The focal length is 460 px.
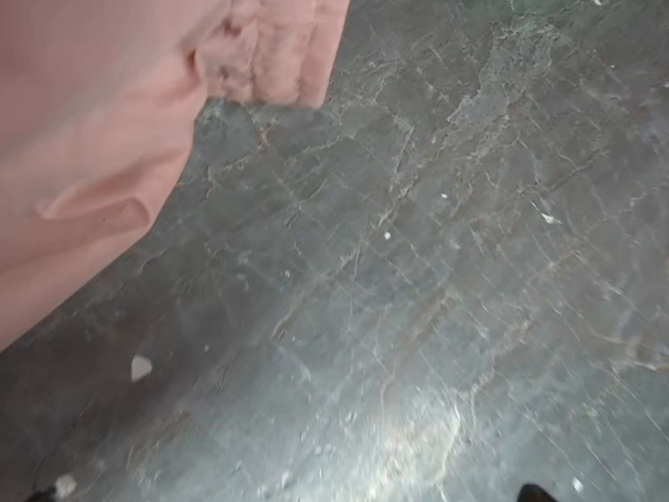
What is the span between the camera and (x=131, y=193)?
6.97 inches

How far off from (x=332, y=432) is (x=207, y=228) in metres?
0.102

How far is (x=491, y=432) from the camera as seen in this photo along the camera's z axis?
23.1cm

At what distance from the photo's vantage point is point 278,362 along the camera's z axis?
7.94 inches

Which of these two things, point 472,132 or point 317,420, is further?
point 472,132

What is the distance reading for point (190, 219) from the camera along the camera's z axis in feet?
0.651

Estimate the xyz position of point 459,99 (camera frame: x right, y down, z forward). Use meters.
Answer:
(0.065, -0.076, 0.257)

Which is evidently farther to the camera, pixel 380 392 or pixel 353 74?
pixel 353 74

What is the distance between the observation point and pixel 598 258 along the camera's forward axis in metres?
0.270

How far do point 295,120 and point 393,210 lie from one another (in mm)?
64

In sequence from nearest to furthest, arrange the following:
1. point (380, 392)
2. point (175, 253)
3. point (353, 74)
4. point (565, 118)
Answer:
point (175, 253), point (380, 392), point (353, 74), point (565, 118)

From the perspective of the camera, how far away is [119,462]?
0.174 meters

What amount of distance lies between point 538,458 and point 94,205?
232mm

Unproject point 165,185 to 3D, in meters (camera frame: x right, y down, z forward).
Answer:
(-0.073, -0.026, 0.189)

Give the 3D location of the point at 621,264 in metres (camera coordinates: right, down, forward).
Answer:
(0.158, 0.007, 0.275)

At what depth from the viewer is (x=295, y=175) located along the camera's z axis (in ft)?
0.716

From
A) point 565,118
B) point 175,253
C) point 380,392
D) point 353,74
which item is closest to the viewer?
point 175,253

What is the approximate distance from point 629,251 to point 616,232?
12 millimetres

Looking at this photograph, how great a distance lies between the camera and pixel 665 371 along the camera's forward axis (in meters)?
0.272

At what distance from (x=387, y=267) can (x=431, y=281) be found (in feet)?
0.080

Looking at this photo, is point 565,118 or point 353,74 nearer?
point 353,74

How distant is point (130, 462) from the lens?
0.575ft

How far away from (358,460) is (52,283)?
0.147 metres
